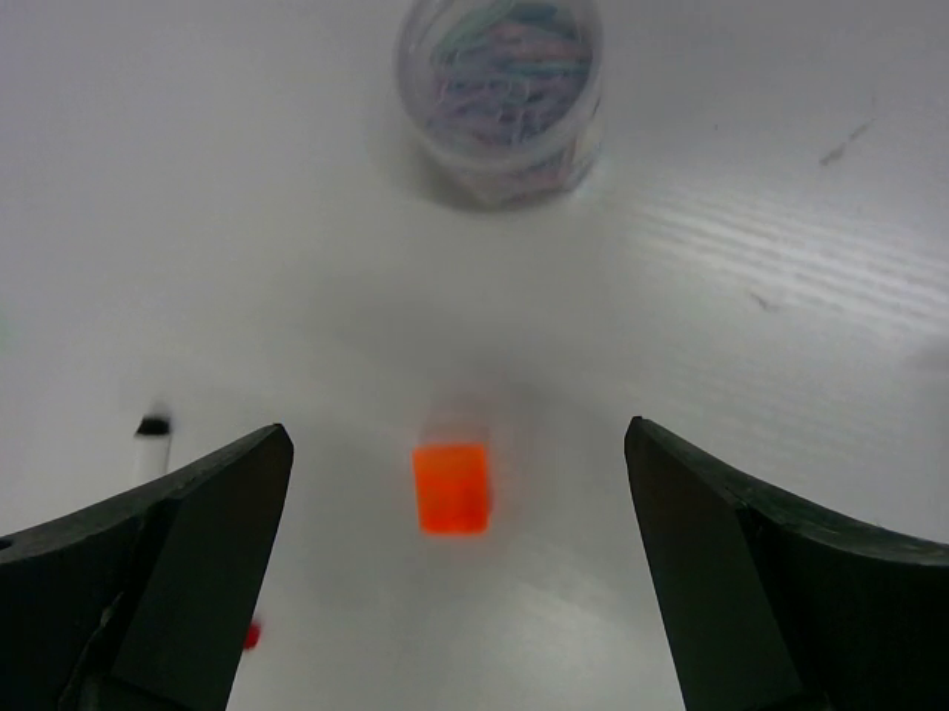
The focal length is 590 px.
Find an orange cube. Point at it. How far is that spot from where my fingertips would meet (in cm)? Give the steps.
Where the fingertips would meet: at (456, 435), depth ≈ 14.9 cm
Orange cube: at (452, 492), depth ≈ 21.6 cm
Forward = object depth - fingertip depth = 21.6 - 14.9 = 6.7 cm
Right of the fingertips ≈ -0.4 cm
Down from the fingertips ≈ 3.0 cm
Distance = √(forward² + right² + down²) = √(6.7² + (-0.4)² + 3.0²) = 7.4 cm
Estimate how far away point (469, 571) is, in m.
0.226
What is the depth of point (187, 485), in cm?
10.2
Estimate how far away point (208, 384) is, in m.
0.245
